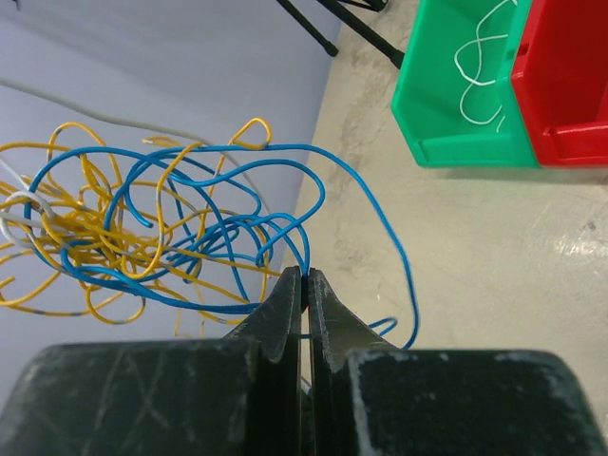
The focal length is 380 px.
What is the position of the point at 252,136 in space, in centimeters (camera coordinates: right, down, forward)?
(-11.0, -18.1, 69.3)

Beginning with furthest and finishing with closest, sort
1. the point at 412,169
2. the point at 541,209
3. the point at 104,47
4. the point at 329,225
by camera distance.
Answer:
1. the point at 104,47
2. the point at 329,225
3. the point at 412,169
4. the point at 541,209

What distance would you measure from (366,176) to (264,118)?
1.071 ft

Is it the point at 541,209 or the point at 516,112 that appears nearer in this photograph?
the point at 516,112

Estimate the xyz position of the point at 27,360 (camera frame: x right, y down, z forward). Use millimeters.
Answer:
(-441, 196, 572)

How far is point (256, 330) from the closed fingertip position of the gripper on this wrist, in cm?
6.6

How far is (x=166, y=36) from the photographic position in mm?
615

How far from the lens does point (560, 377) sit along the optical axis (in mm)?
32

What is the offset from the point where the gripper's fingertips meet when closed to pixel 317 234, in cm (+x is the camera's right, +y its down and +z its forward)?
(1.0, -1.7, 37.5)

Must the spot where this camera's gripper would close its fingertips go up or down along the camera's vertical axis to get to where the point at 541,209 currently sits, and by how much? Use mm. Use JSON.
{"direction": "up", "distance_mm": 35}

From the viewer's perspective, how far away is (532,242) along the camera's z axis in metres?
0.256

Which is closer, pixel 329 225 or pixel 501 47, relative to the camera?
pixel 501 47

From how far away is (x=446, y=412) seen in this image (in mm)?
30

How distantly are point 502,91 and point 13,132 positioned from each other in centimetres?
63.6

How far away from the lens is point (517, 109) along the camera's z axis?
0.752 ft

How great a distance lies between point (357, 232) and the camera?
442 millimetres

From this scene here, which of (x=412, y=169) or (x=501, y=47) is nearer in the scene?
(x=501, y=47)

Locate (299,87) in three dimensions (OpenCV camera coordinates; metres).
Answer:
(-0.023, -0.280, 0.714)

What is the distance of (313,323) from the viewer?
92 millimetres

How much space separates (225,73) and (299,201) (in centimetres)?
27.7

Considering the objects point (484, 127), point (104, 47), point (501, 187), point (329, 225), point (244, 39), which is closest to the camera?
point (501, 187)

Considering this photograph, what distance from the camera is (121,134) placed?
600 millimetres

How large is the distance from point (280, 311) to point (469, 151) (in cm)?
23.9

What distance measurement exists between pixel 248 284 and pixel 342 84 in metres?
0.392

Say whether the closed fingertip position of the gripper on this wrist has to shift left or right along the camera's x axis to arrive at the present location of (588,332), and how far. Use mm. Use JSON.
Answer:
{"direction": "right", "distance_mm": 164}

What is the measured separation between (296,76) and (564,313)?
0.630m

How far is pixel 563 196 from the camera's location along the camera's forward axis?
24.4 cm
